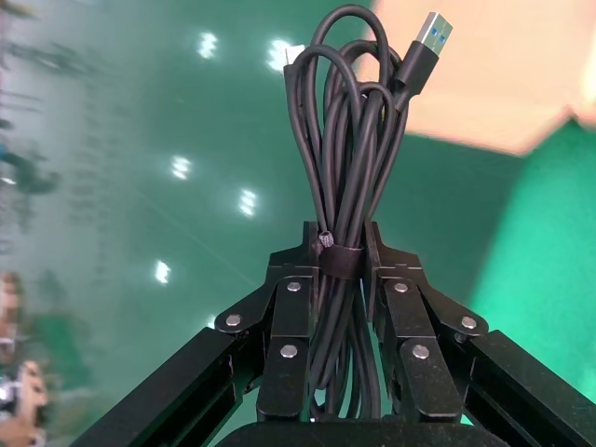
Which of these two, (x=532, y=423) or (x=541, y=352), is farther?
(x=541, y=352)

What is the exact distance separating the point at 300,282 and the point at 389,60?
0.298 ft

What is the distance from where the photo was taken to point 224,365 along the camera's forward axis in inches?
3.93

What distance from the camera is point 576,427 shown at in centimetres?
7.4

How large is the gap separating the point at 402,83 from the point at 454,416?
11.2 cm

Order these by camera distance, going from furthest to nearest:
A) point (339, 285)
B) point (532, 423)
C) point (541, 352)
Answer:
point (541, 352), point (339, 285), point (532, 423)

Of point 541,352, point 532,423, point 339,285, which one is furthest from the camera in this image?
point 541,352

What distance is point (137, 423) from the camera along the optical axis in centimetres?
7.8

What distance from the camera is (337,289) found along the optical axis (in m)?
0.153

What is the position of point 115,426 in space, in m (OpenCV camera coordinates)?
(-0.035, 0.038, 0.078)

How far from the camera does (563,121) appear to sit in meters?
0.335

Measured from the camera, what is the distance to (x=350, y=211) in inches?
5.84

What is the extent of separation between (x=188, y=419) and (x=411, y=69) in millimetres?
130

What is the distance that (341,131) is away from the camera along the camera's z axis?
5.81 inches

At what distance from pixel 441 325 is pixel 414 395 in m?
0.032

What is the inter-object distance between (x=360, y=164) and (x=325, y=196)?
0.73 inches

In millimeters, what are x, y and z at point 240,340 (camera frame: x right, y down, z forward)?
(-15, 30, 105)

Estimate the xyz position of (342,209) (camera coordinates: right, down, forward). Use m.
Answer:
(0.016, -0.005, 0.149)

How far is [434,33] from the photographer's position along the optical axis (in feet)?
0.471

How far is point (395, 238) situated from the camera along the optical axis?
45.1 centimetres

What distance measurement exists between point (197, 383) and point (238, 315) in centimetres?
2.5
